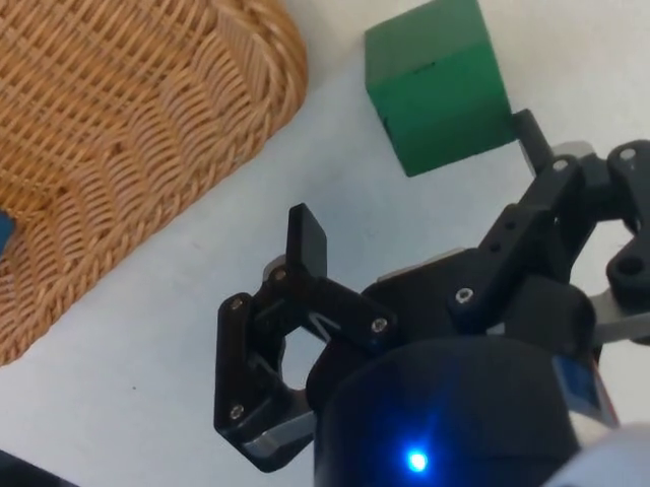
Operator: What's the distance to point (523, 94) from the camera position?
Robot: 29.3cm
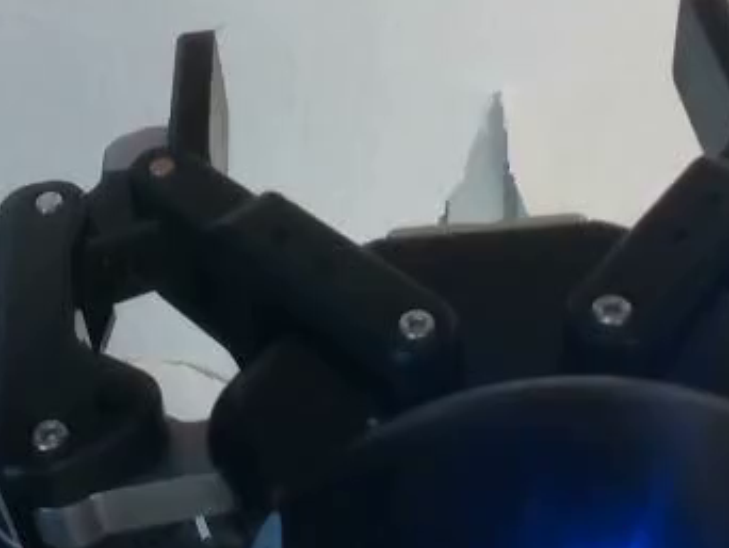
Operator: What's the distance to point (580, 120) from the camera position?
Robot: 70.6cm
